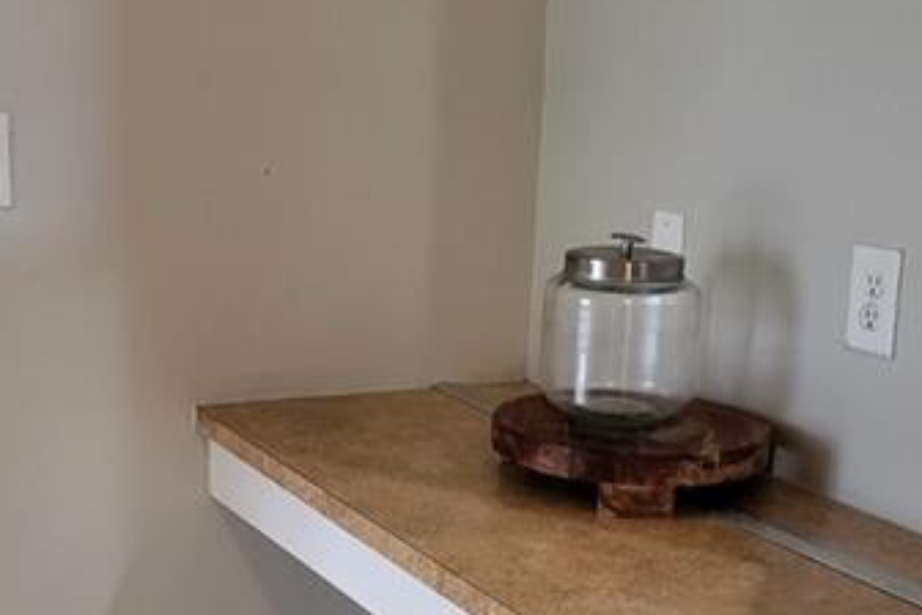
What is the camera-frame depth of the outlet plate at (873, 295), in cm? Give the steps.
Opposite edges: (878, 247), (869, 356)
Physical size across the line of sight ≈ 12.6 cm
Size in pixels = √((878 − 869)² + (356 − 247)²) = 109 px
Focal length ≈ 1580 px
Depth = focal length × physical size / size in pixels = 1580 × 12.6 / 109 = 182.6 cm
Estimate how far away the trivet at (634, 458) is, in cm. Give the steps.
Opposite edges: (492, 449), (775, 462)
Physical size across the line of sight ≈ 35.4 cm
Size in pixels = √((775 − 492)² + (462 − 449)²) = 283 px
Depth = focal length × physical size / size in pixels = 1580 × 35.4 / 283 = 197.6 cm
